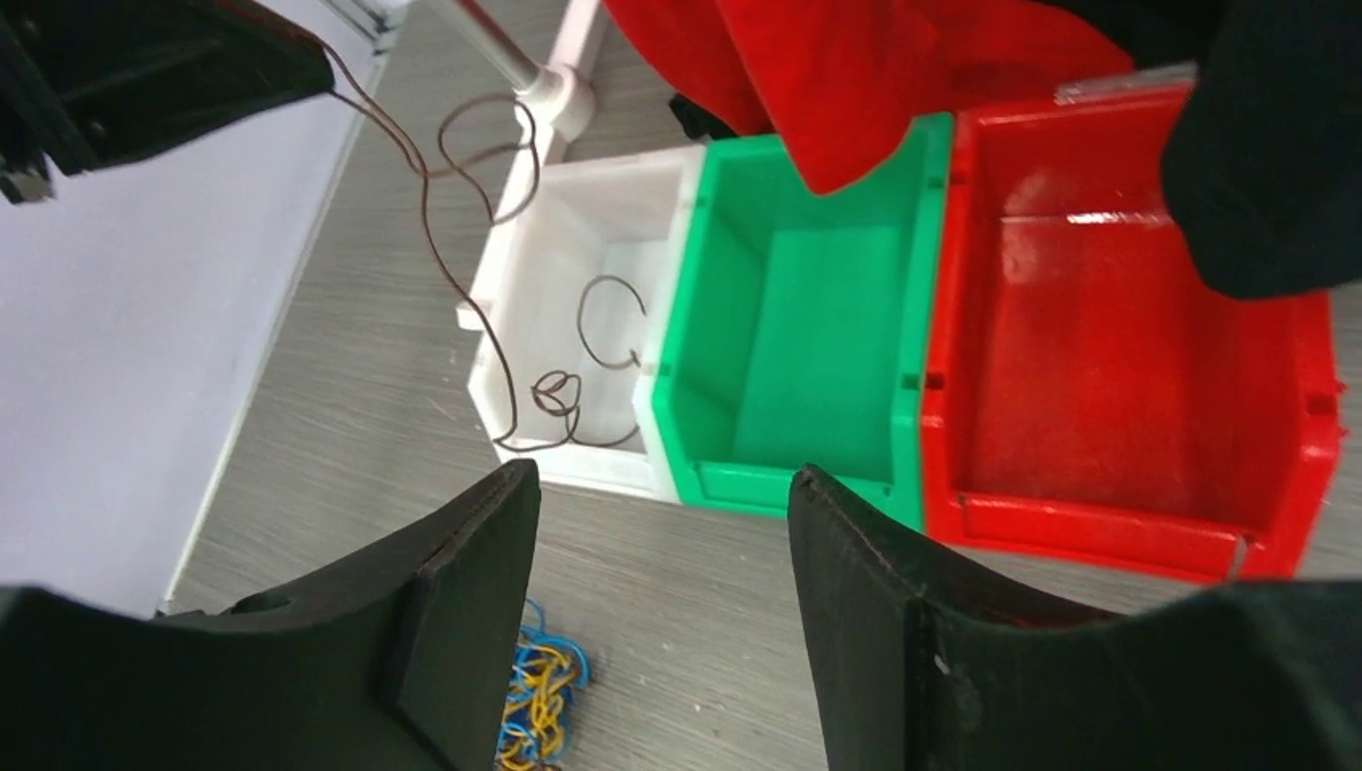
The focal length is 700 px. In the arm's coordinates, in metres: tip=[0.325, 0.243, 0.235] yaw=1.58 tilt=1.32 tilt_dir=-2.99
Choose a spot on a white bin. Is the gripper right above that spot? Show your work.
White bin: pixel (595, 169)
Going straight down, the gripper lands at: (886, 593)
Gap right in the image ≈ -0.115 m
Gap up in the image ≈ 0.229 m
Image right, in the arm's axes = (cos(yaw), sin(yaw)) = (cos(1.58), sin(1.58)) = (-0.009, 1.000)
Image up, in the arm's axes = (-sin(yaw), cos(yaw)) = (-1.000, -0.009)
Move = gap right × image right + gap up × image up = -0.115 × (-0.009, 1.000) + 0.229 × (-1.000, -0.009) = (-0.228, -0.117) m
New position = tip + move = (0.325, 0.243) + (-0.228, -0.117) = (0.097, 0.126) m
Distance to move = √((-0.228)² + (-0.117)²) = 0.256 m
Lined up (within 0.02 m)? 0.256 ≥ 0.02, so no
